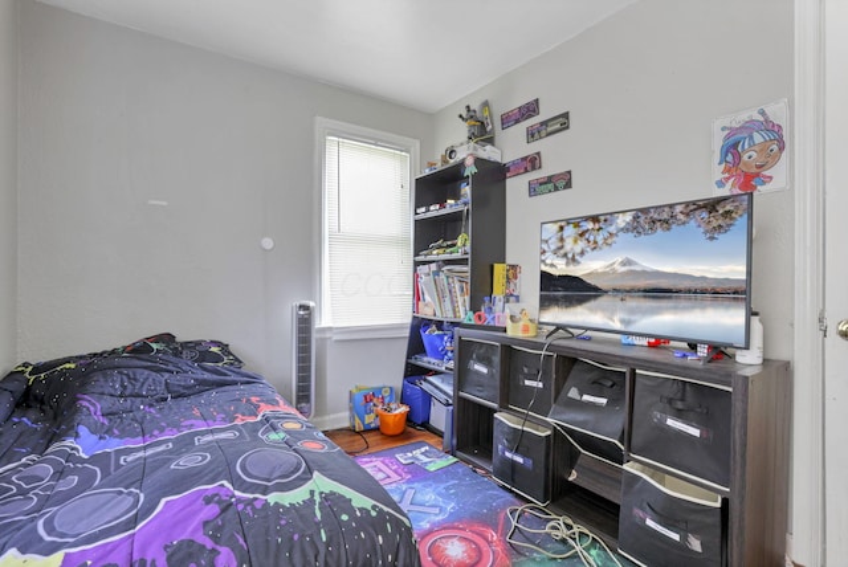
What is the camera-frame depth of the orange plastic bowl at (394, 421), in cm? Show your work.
Edge pixels: (375, 410), (409, 410)
Actual size across the line of sight ~ 22.7 cm
Size in pixels = 409 - 375 = 34 px
Focal length ~ 400 px
Distance = focal length * actual size / size in pixels = 400 * 22.7 / 34 = 267.1 cm
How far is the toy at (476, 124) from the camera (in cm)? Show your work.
Edge pixels: (485, 100), (485, 142)
Actual size across the line of sight ~ 27.9 cm
Size in pixels = 142 - 100 = 42 px
Distance = focal length * actual size / size in pixels = 400 * 27.9 / 42 = 265.7 cm
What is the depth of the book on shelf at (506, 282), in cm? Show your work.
Edge pixels: (506, 263), (506, 297)
Actual size across the line of sight ~ 21.0 cm
Size in pixels = 297 - 263 = 34 px
Distance = focal length * actual size / size in pixels = 400 * 21.0 / 34 = 247.1 cm
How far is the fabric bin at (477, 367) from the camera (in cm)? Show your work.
Edge pixels: (479, 340), (479, 399)
Actual size across the line of sight ~ 31.7 cm
Size in pixels = 399 - 340 = 59 px
Distance = focal length * actual size / size in pixels = 400 * 31.7 / 59 = 214.9 cm
